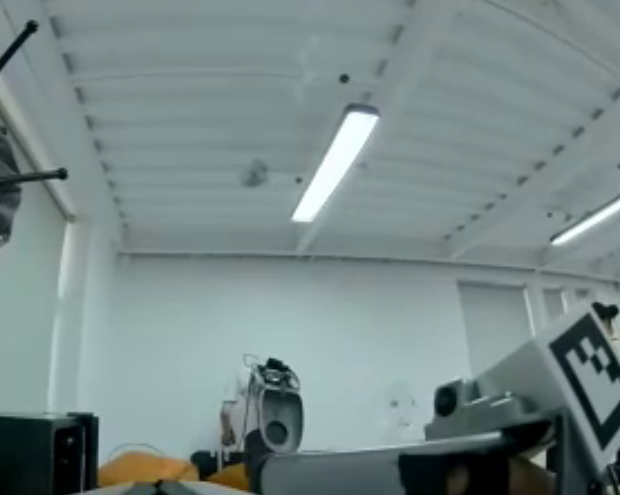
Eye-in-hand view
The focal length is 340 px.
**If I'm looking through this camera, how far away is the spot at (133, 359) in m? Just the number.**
2.76

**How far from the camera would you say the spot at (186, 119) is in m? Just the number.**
2.14

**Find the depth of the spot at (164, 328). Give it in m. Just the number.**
3.01

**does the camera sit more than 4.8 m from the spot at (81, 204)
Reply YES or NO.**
NO

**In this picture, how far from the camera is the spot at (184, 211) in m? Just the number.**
3.07

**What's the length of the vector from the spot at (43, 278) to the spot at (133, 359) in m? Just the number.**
1.37

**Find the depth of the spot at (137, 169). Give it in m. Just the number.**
2.42

